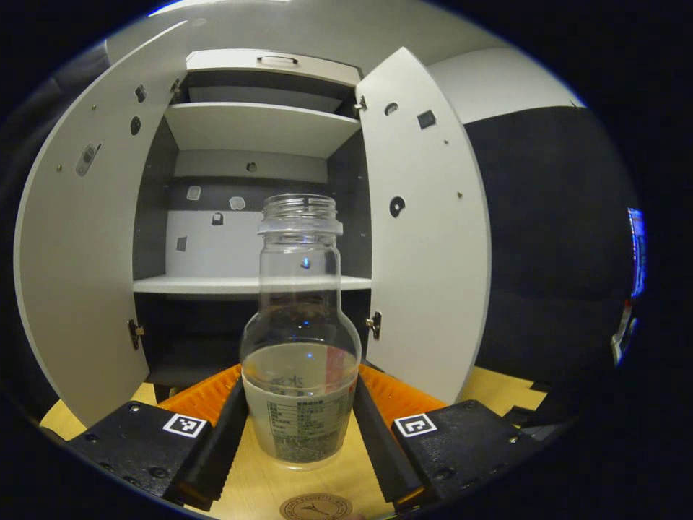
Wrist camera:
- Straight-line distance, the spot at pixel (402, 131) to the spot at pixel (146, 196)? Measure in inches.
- A straight line from the spot at pixel (402, 131) to the spot at pixel (146, 196) would be 20.2 inches long.
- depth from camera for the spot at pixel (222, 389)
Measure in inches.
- The picture puts the spot at pixel (222, 389) at a depth of 3.6 inches.
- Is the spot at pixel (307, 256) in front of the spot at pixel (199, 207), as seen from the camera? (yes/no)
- yes
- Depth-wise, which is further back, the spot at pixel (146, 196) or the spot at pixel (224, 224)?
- Between the spot at pixel (146, 196) and the spot at pixel (224, 224), the more distant from the lens is the spot at pixel (224, 224).
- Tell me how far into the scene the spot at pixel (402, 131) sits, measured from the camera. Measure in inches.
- Measured from the camera, the spot at pixel (402, 131) is 14.1 inches away.
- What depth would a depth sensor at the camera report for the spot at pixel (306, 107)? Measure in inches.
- The spot at pixel (306, 107) lies at roughly 23.2 inches from the camera.
